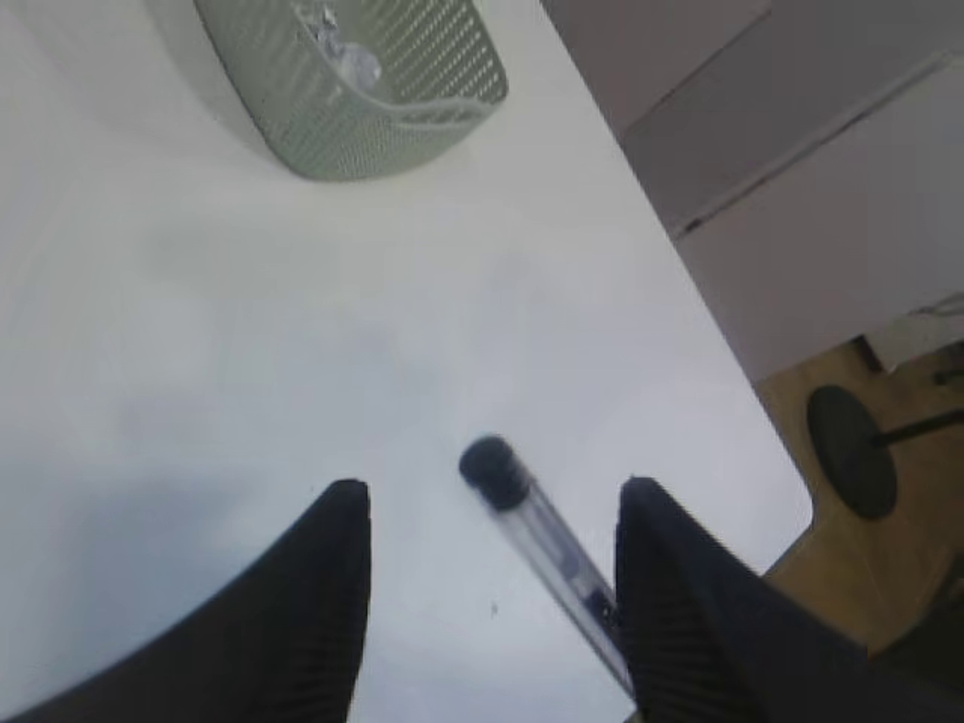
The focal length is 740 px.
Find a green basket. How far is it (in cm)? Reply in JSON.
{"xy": [443, 83], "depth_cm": 52.8}
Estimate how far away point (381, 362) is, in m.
0.447
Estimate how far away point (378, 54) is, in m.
0.554
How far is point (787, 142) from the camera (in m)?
1.570
